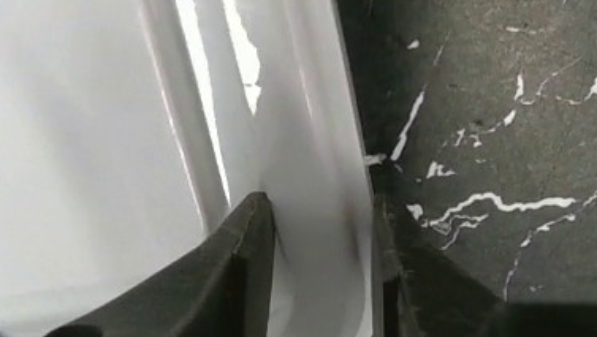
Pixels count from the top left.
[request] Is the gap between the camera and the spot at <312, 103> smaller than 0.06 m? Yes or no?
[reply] no
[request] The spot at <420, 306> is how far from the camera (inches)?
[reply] I'd estimate 3.3 in.
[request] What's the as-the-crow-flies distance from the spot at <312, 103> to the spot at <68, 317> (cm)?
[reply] Estimated: 8.5 cm.
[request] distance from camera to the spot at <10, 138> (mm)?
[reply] 162 mm or so.
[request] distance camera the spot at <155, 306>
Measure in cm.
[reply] Its depth is about 8.7 cm.
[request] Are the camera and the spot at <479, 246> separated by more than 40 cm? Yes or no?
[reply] no
